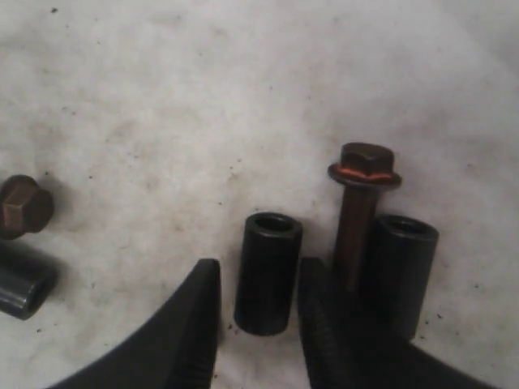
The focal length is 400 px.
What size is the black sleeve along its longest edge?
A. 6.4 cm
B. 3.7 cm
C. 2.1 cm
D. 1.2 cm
B
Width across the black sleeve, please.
1.7 cm
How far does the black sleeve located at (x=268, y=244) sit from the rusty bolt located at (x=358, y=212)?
2.8 cm
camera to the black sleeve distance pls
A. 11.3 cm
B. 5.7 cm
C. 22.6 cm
A
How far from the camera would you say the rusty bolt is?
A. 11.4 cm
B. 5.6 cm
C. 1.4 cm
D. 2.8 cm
A
